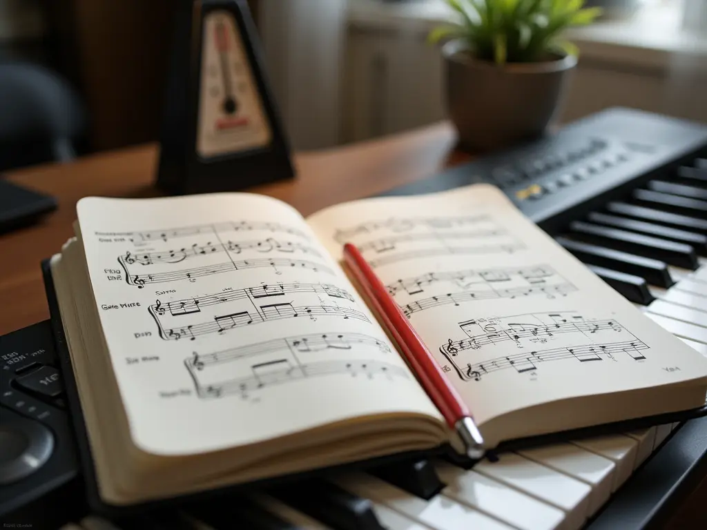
the white piano key at [578, 468] range from camera: 50cm.
dist the white piano key at [578, 468] to pixel [378, 165]: 46cm.
measured distance the red pen at [415, 353] to the sheet music page at [233, 324]: 9cm.
